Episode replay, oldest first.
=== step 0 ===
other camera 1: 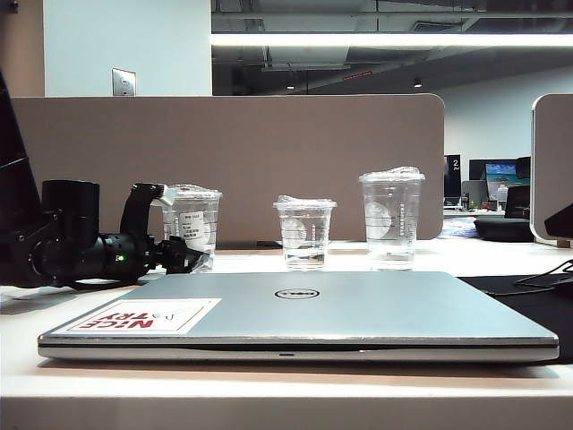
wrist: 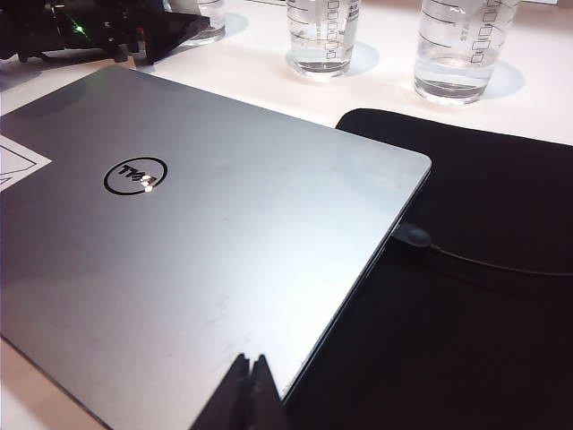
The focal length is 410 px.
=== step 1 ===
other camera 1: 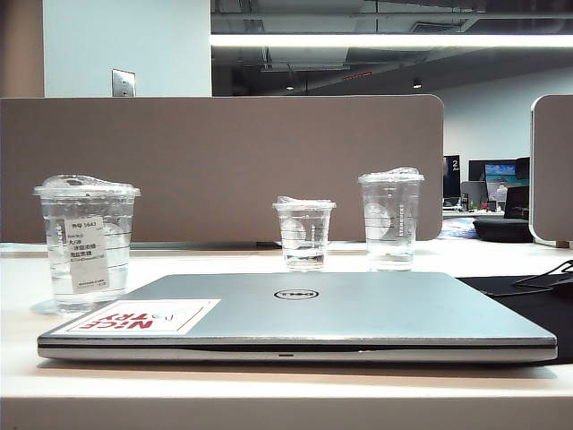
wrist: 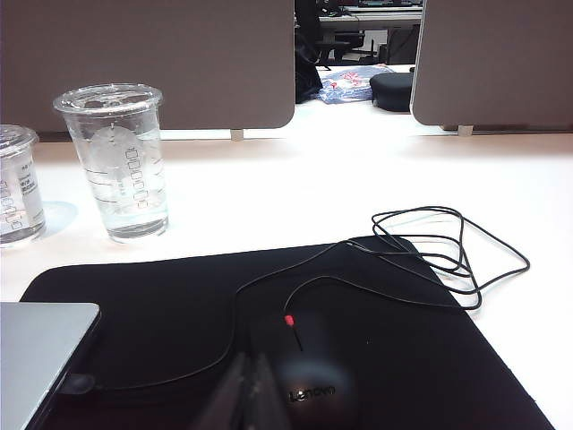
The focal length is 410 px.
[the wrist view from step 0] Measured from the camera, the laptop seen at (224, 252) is 21.7 cm away.
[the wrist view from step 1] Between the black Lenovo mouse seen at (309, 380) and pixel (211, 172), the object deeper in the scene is pixel (211, 172).
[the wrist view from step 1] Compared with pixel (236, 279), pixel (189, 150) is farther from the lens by 30.4 cm.
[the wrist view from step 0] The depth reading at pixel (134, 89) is 35.4 cm.
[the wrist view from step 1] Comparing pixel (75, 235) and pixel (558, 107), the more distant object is pixel (558, 107).
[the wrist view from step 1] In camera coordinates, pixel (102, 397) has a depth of 25.9 cm.
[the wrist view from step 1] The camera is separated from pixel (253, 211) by 48.0 cm.
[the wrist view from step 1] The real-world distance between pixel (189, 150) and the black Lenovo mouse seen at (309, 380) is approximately 50.2 cm.
